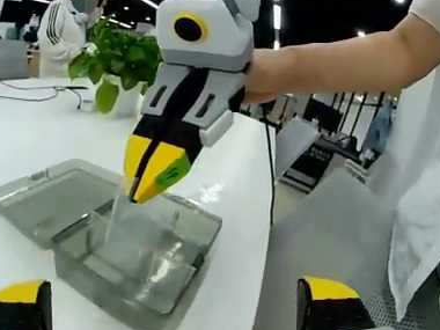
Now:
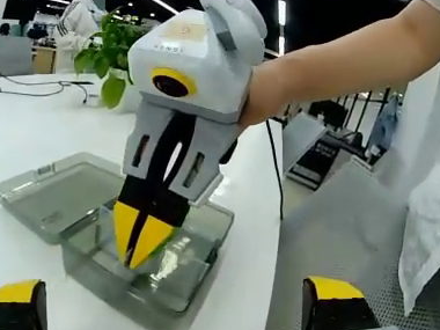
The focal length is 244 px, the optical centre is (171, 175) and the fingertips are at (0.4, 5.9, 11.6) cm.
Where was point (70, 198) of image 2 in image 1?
[62, 203]
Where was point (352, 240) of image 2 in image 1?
[341, 246]
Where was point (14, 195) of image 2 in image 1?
[8, 200]
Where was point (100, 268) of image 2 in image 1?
[90, 272]
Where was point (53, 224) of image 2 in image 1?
[46, 229]
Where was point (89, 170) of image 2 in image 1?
[82, 176]
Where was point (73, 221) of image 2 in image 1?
[65, 226]
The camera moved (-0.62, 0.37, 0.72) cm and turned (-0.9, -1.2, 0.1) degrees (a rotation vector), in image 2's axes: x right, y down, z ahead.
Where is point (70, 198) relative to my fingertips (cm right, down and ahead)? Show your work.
Match in image 1: (62, 203)
Lens distortion: small
Without the rotation = (62, 203) rotated by (0.9, 1.2, -0.1) degrees = (68, 199)
Parallax in x = 68 - 70 = -2 px, too small to triangulate
Estimated depth ≈ 25.4 cm
Right of the camera ≈ -11.3 cm
Down from the camera ≈ 2.5 cm
From the fingertips = (right, down, depth) - fingertips = (-11.3, 2.5, 25.4) - (0.4, 5.9, 11.6) = (-11.7, -3.4, 13.8) cm
Between the fingers? no
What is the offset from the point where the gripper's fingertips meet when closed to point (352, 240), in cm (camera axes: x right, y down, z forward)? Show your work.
Match in image 1: (341, 246)
Lens distortion: too large to triangulate
Estimated depth ≈ 22.0 cm
Right of the camera ≈ 21.0 cm
Down from the camera ≈ 7.5 cm
From the fingertips = (right, down, depth) - fingertips = (21.0, 7.5, 22.0) - (0.4, 5.9, 11.6) = (20.6, 1.6, 10.4) cm
Between the fingers? no
